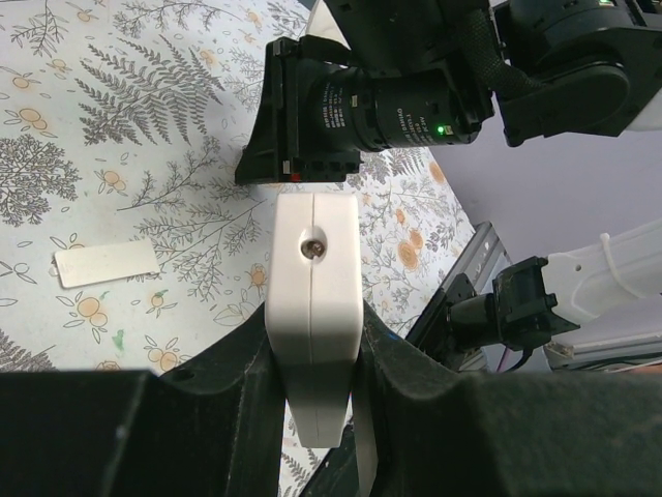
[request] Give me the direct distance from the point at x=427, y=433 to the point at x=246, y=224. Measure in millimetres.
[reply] Best guess: 321 mm.
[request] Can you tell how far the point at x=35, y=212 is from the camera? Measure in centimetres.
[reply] Approximately 24.4 cm.
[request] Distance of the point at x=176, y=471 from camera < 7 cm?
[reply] yep
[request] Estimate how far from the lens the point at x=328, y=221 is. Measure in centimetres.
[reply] Close to 8.9 cm.
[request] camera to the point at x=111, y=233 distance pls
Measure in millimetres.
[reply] Close to 271 mm.
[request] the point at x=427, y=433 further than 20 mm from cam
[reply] yep
